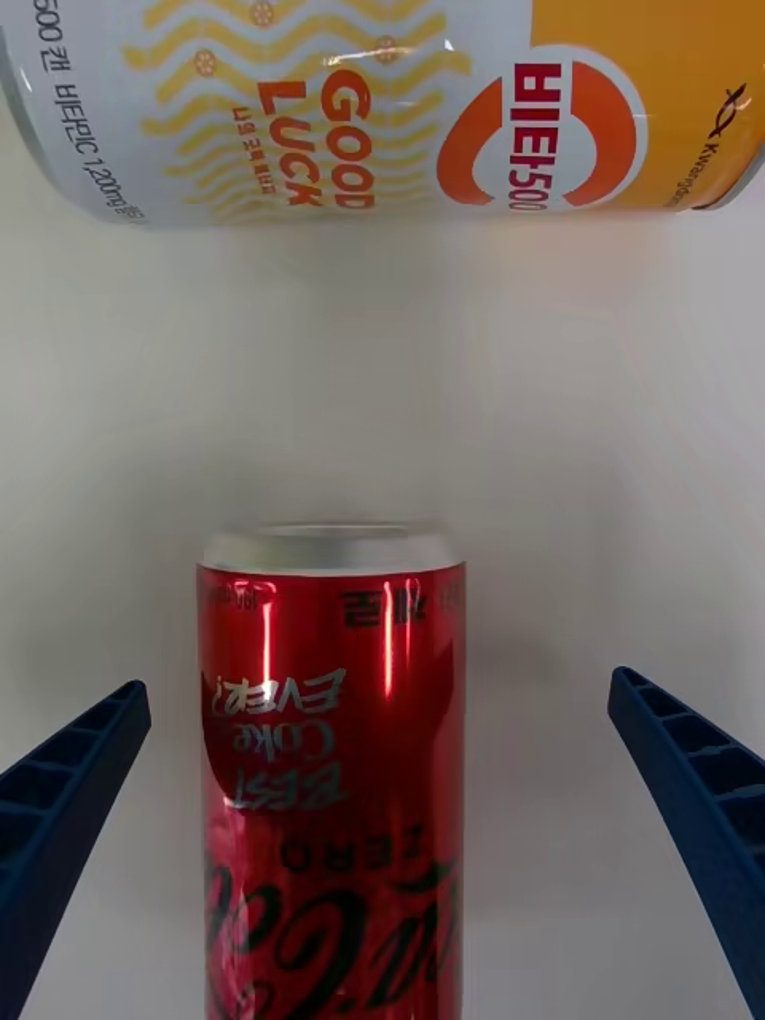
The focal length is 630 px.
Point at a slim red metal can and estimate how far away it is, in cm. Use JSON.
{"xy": [332, 765], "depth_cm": 10.1}
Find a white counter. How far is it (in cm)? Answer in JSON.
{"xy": [525, 415], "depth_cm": 15.0}
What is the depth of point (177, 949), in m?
0.158
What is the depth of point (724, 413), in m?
0.149
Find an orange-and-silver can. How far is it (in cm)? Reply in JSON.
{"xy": [383, 102], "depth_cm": 10.2}
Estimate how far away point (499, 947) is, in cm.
15.6
